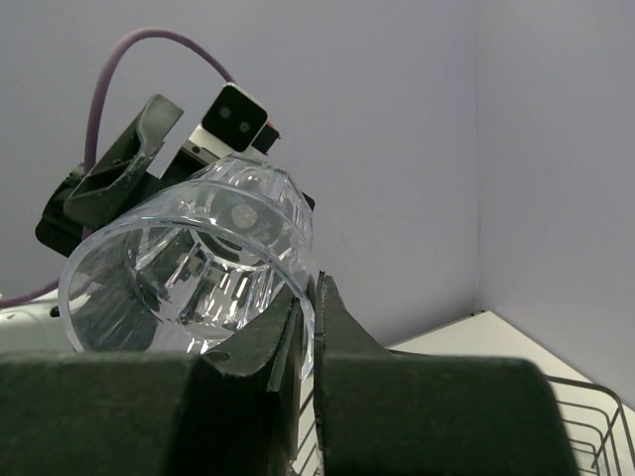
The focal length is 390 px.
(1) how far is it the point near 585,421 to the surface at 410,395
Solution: 29.5 inches
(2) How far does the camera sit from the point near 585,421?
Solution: 23.7 inches
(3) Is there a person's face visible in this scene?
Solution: No, none is visible.
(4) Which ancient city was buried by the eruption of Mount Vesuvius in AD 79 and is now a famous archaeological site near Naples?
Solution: The city was Pompeii.
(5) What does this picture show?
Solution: A dark gripper in the foreground holds a clear, faceted plastic cup by its rim, with other robot hardware, a purple cable and a wire rack or basket behind it against plain pale walls.
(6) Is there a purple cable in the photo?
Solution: Yes, a purple cable curves through the upper left.
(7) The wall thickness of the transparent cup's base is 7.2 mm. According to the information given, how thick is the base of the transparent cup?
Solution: 7.2 mm
